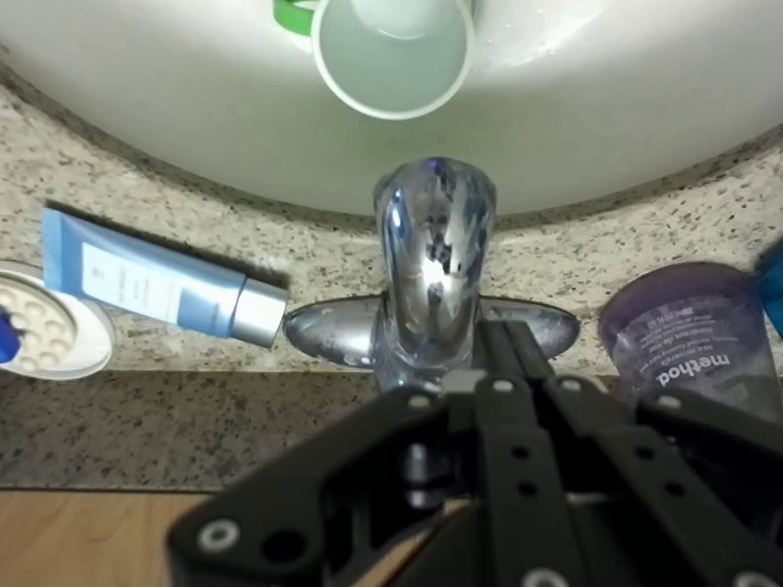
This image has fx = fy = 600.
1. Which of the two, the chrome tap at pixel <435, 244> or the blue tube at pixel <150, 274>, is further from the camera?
I'd go with the blue tube.
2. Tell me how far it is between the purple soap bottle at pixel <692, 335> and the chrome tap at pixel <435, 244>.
The distance is about 14.8 centimetres.
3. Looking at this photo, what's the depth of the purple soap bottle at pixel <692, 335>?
Looks like 27.3 centimetres.
